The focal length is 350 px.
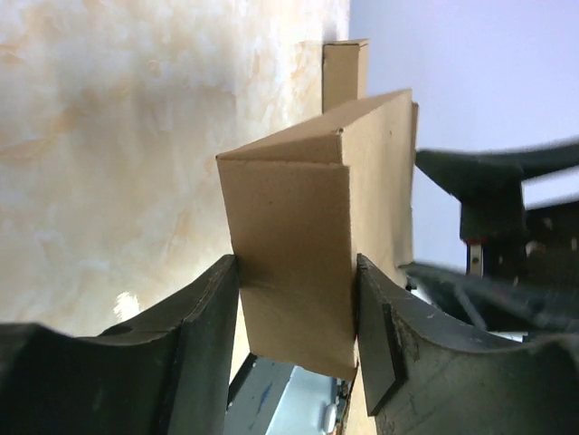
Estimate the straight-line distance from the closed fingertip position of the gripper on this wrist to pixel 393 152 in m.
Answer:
0.102

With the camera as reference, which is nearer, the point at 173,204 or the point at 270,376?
the point at 173,204

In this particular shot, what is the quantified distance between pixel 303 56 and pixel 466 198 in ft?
0.824

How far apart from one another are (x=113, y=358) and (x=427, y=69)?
76.8cm

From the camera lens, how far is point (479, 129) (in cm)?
69.7

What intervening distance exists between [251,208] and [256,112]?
211mm

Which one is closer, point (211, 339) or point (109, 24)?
point (211, 339)

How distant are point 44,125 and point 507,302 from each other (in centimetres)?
26.8

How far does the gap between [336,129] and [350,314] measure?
0.060m

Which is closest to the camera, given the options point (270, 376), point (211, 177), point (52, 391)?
point (52, 391)

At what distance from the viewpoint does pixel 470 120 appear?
69.7 cm

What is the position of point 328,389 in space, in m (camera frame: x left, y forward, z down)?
(-0.087, 0.878, 0.427)

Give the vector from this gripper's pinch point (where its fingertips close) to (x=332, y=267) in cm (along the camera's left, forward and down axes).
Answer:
(-1.3, -2.4, -0.2)

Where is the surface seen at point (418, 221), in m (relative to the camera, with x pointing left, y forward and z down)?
(-0.286, 0.812, 0.008)

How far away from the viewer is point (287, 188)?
120mm

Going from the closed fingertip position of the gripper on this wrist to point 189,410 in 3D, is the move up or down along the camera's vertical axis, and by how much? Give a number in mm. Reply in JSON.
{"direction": "down", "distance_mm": 18}

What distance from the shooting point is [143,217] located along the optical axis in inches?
7.64

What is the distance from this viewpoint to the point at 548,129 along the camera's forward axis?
662mm

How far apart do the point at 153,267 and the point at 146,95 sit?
0.096 m

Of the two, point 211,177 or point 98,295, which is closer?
point 98,295

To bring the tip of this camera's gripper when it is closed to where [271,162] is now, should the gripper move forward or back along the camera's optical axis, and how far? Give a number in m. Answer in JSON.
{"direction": "back", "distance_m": 0.031}

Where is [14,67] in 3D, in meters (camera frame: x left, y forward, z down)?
(0.099, 0.123, -0.053)

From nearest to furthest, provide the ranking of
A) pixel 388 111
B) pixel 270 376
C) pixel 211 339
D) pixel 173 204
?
pixel 211 339 → pixel 388 111 → pixel 173 204 → pixel 270 376

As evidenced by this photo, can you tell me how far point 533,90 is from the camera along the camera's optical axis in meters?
0.646

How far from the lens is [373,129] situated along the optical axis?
15.9 cm

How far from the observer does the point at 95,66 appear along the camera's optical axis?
0.504 feet

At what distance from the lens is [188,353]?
6.0 centimetres
